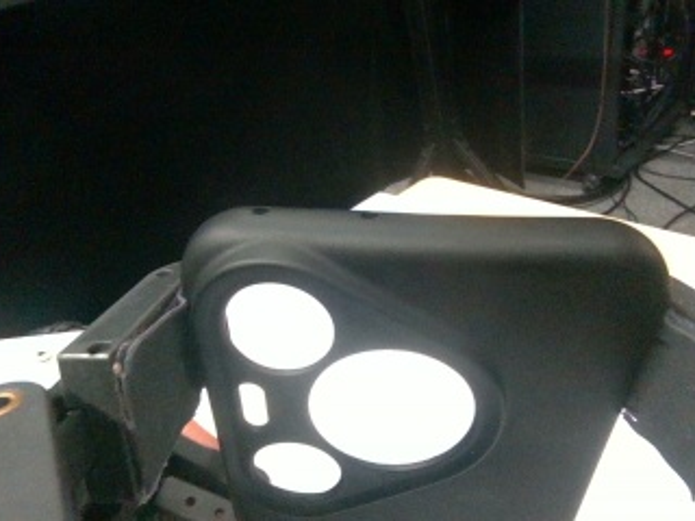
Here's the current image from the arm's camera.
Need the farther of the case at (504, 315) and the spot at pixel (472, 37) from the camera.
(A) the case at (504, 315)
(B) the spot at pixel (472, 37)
(B)
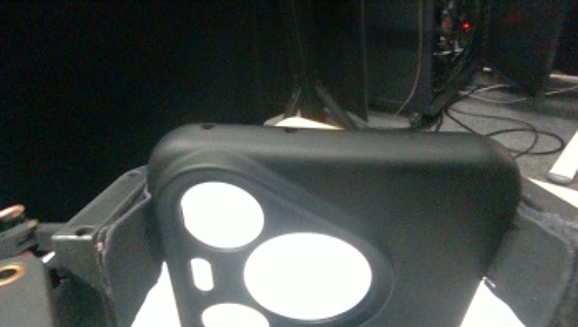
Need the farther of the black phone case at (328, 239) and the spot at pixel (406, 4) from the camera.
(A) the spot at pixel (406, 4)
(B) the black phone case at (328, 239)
(A)
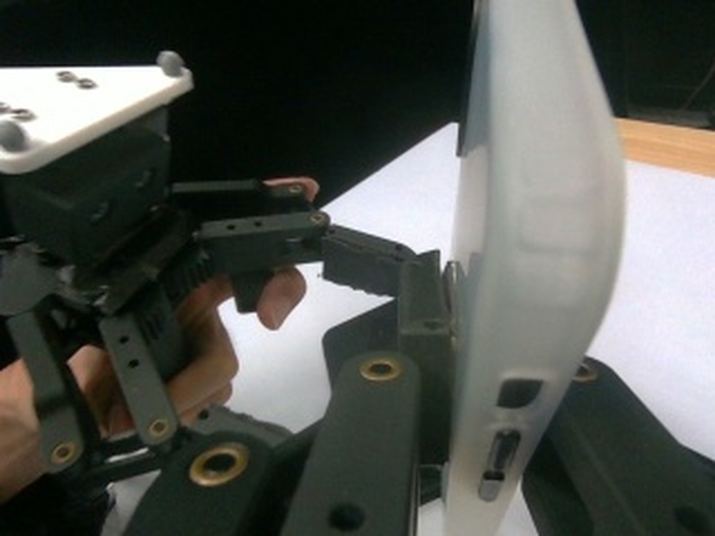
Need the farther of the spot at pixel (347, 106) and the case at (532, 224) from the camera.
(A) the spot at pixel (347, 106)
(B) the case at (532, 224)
(A)
